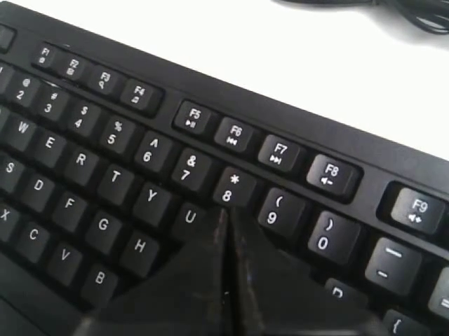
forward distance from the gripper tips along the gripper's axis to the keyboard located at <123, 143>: 4.0 cm.
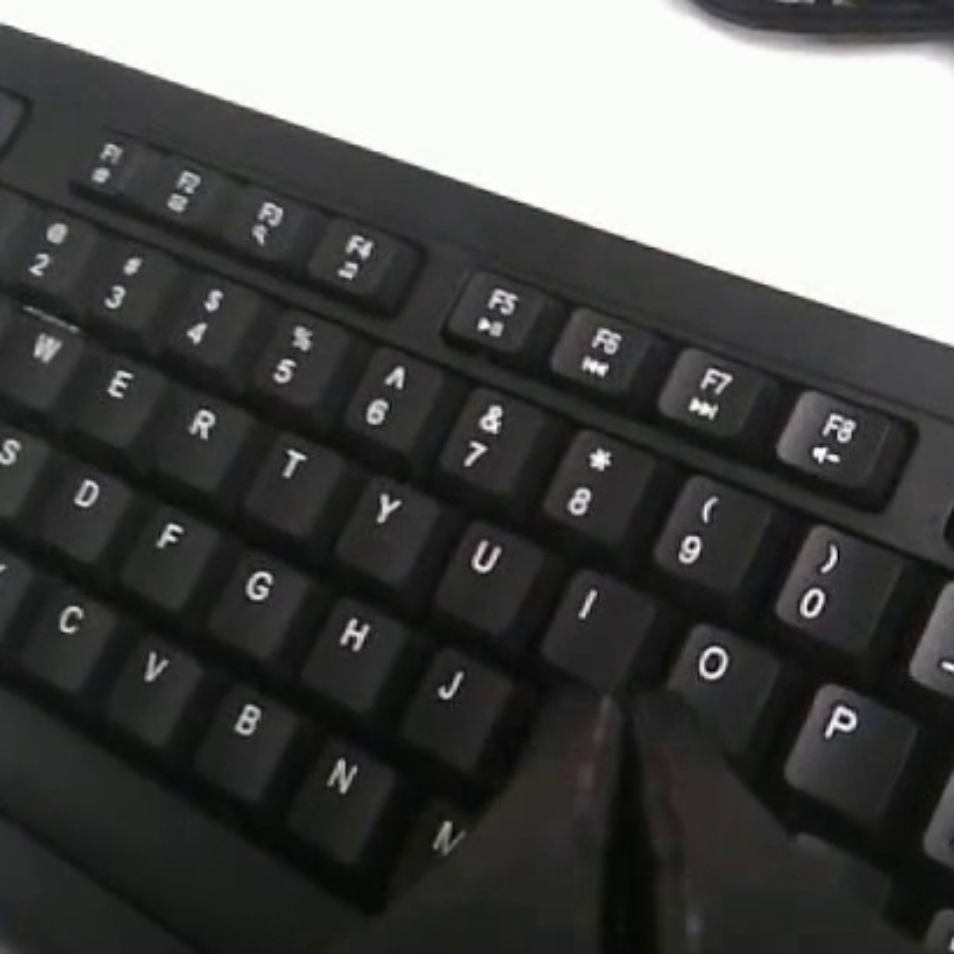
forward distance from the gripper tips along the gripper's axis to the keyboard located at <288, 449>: 7.8 cm.
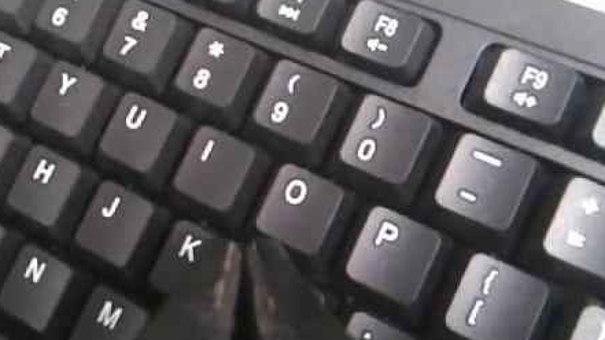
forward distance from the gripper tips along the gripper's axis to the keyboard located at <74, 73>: 4.5 cm.
